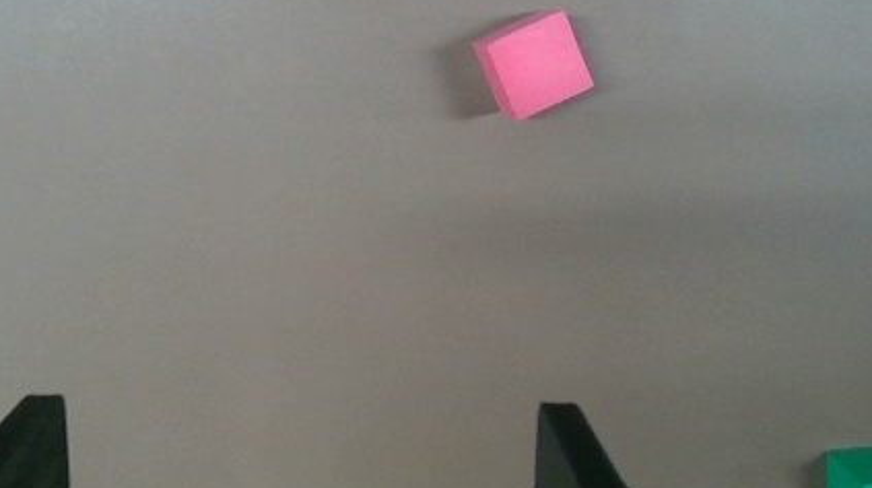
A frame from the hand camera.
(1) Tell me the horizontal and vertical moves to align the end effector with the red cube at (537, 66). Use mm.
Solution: 139 to the right, 82 up
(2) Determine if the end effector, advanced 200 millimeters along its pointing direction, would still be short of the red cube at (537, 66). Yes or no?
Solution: yes
